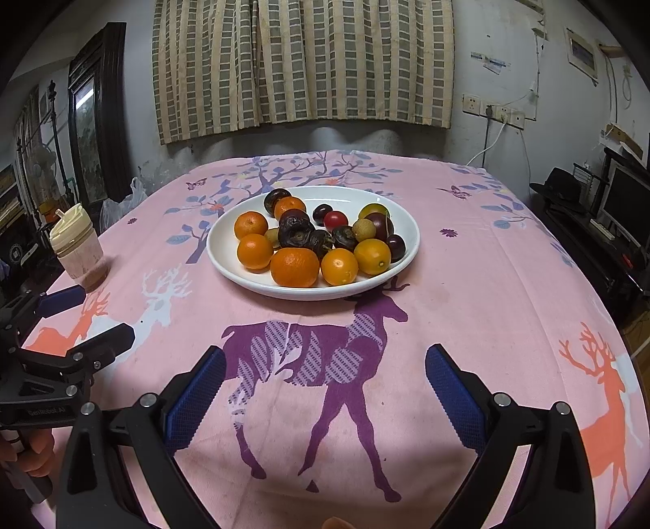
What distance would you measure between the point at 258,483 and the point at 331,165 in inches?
23.42

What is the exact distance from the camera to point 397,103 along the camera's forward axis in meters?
0.729

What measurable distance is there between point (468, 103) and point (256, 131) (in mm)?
990

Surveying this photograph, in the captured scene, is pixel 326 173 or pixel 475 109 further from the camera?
pixel 475 109

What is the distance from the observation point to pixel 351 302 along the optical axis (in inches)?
9.15

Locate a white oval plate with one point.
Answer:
[228,267]

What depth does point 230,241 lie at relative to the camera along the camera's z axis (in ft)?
0.985

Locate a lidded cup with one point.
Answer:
(77, 248)

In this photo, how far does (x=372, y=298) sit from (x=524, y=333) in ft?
0.523

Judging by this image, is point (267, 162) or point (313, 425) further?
point (267, 162)

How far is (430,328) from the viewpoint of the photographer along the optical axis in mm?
201

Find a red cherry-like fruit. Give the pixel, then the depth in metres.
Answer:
(335, 220), 0.308 metres

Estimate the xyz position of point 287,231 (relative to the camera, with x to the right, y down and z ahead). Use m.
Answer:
(-0.043, -0.050, 0.266)

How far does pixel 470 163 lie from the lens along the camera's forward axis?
36.45 inches

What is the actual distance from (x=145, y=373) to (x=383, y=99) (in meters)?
1.122

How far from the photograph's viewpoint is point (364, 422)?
147 mm

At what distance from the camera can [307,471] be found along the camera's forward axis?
0.121 meters

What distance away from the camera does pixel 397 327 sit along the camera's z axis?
206 millimetres

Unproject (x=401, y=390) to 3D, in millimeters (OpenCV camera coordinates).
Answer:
(54, 81, 162)

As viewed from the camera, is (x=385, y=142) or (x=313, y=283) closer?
(x=313, y=283)
